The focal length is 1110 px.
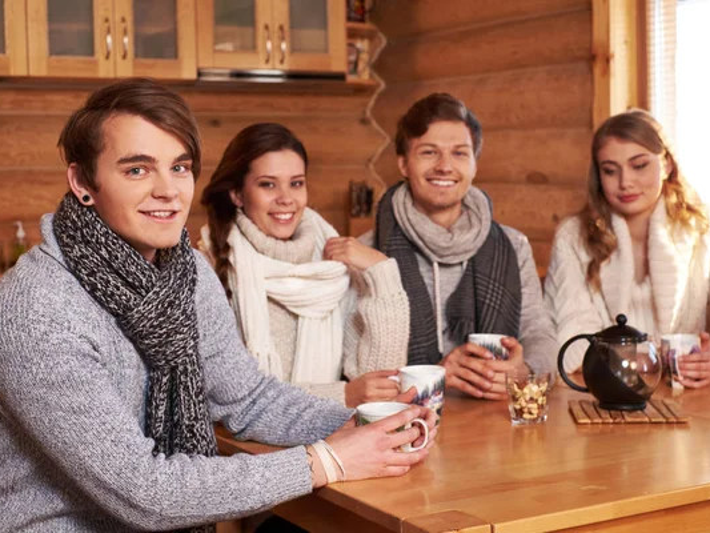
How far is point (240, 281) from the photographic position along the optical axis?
260cm

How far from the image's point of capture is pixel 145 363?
72.5 inches

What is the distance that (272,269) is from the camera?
8.61 ft

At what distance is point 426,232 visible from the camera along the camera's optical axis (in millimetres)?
2786

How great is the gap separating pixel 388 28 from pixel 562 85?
1.13 metres

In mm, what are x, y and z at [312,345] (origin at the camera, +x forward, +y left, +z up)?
(2633, 101, -188)

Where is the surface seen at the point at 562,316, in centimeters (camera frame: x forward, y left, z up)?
(289, -54, -13)

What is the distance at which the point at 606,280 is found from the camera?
2927 millimetres

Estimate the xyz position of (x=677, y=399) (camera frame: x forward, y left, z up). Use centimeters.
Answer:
(228, -66, -27)

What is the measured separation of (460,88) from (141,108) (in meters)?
3.04

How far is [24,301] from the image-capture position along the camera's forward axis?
64.8 inches

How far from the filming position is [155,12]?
429cm

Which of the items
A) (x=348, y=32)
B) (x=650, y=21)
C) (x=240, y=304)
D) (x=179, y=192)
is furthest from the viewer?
(x=348, y=32)

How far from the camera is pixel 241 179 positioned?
8.85 feet

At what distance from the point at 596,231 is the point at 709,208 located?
303mm

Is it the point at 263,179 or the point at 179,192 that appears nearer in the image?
the point at 179,192

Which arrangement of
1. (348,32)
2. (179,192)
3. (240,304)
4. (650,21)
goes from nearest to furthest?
1. (179,192)
2. (240,304)
3. (650,21)
4. (348,32)

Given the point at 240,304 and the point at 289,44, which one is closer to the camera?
the point at 240,304

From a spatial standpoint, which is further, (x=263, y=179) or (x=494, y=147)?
(x=494, y=147)

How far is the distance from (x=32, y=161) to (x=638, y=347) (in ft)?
9.96

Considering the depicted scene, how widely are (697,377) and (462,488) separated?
3.01ft

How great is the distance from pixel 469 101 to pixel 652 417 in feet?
8.89

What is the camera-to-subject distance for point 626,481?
5.53 feet
